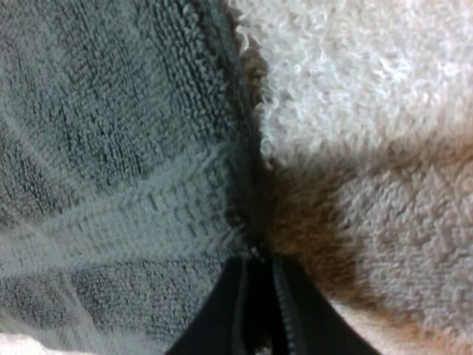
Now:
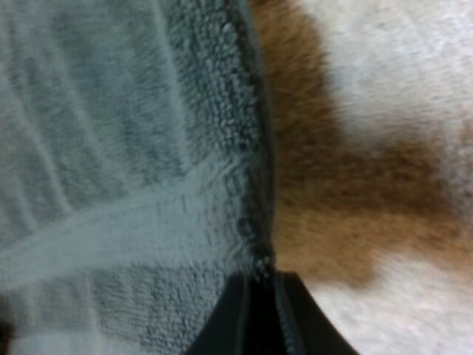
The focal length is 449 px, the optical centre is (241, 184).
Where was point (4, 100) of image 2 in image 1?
out of view
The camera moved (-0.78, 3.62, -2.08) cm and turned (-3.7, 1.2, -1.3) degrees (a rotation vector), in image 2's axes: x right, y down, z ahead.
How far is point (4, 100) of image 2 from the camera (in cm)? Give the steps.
Match in image 1: out of view, so can't triangulate
Depth by eye ≈ 19.2 cm
